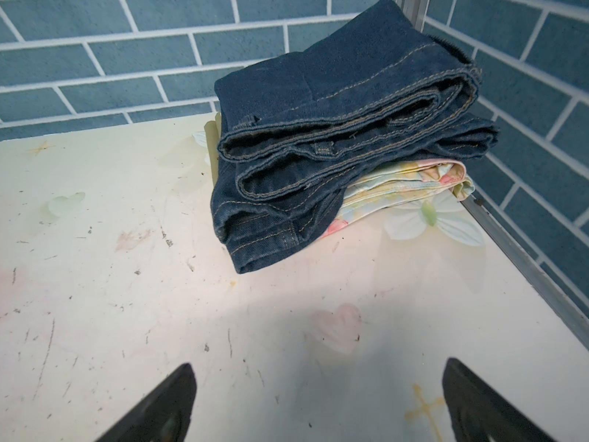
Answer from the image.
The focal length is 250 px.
1. Find the depth of the spot at x=189, y=312. Measure in mm.
Somewhere near 189 millimeters.
2. How far apart, point to point, are the spot at x=464, y=118 and the spot at x=101, y=227? Measure in mm.
I get 331 millimeters.
3. Measure the spot at x=367, y=411 to the spot at x=436, y=415, straight line. Measure in mm.
Estimated: 40 millimeters.
4. Relative to the spot at x=367, y=411, how far back does the spot at x=101, y=227 sit? Measure in mm.
Looks like 115 millimeters.
5. Is the spot at x=436, y=415 less than 250 millimeters out from the lens? (Y/N)
Y
